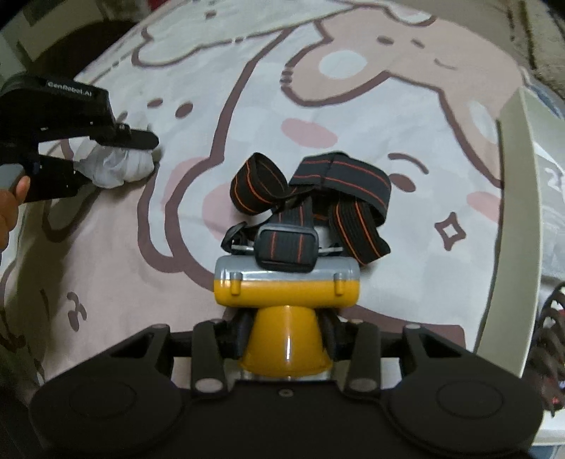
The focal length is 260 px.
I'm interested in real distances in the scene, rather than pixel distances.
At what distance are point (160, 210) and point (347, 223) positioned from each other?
0.135 m

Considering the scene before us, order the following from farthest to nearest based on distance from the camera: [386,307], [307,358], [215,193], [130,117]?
1. [130,117]
2. [215,193]
3. [386,307]
4. [307,358]

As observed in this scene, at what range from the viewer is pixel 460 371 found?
0.175 ft

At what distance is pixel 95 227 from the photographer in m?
0.176

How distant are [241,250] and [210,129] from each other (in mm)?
142

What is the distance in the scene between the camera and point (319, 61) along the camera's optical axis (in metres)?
0.234

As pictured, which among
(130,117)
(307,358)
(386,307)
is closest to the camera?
(307,358)

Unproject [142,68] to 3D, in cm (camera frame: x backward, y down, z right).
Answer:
(-24.8, -23.2, -19.3)

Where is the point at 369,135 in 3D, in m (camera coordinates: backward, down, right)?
(-0.203, -0.094, 0.069)

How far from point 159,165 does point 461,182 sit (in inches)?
10.11

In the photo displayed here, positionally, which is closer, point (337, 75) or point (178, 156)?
point (178, 156)

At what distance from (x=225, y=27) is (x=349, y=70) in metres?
0.206

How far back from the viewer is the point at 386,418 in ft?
0.144

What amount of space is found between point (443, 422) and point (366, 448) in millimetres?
18

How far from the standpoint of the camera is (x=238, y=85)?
8.91 inches

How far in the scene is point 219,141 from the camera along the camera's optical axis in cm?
20.1

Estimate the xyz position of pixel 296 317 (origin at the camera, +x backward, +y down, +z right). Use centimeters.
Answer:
(-10.7, 3.0, 0.3)

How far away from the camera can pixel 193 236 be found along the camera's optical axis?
0.569ft

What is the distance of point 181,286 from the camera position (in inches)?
6.42

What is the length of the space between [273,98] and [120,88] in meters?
0.207

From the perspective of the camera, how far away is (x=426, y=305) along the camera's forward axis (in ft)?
0.514

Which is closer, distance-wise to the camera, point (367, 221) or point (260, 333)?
point (260, 333)
